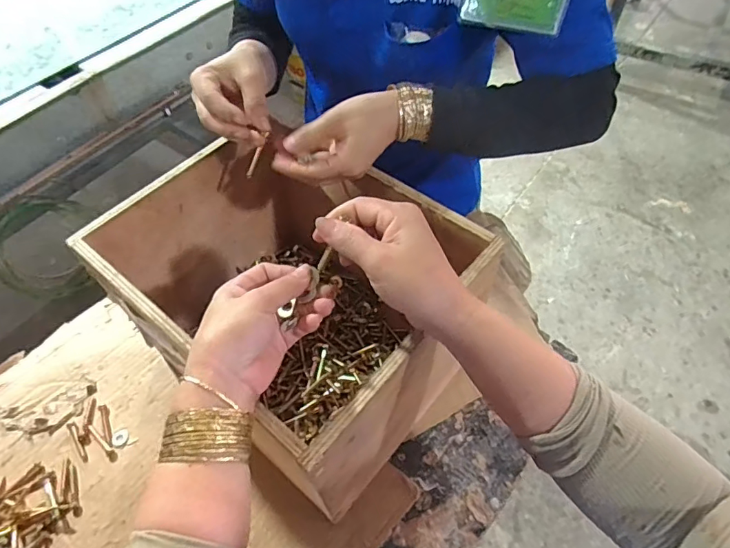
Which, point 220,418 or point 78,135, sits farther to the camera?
point 78,135

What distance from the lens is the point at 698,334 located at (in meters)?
1.519

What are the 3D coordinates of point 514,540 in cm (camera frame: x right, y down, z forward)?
(37.6, 67.3, 120.3)

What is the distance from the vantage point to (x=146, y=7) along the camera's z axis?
1.536 metres

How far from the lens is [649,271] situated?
67.43 inches

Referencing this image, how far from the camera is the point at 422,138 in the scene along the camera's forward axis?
1.564 ft

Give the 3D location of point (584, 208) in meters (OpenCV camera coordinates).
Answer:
(0.867, -0.257, 1.885)

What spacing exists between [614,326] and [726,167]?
106.7 cm

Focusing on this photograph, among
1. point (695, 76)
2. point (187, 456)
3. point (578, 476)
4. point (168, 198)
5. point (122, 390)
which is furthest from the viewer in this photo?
point (695, 76)

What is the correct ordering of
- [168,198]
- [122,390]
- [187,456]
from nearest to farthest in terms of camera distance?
1. [187,456]
2. [168,198]
3. [122,390]

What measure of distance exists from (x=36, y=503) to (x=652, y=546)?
0.602 metres

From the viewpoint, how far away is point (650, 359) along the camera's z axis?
4.860ft

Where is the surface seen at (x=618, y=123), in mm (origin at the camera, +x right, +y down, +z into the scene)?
(1189, -707, 2240)

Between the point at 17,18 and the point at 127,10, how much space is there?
0.402 m

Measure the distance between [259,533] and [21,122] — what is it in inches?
49.55

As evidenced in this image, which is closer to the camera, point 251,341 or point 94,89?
point 251,341

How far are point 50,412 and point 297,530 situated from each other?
352 millimetres

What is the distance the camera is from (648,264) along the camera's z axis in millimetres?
1725

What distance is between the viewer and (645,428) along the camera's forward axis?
31.6 centimetres

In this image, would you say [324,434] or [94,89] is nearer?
[324,434]

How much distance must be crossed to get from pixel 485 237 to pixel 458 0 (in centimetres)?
24.0

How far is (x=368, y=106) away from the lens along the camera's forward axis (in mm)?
433

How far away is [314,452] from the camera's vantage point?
13.01 inches
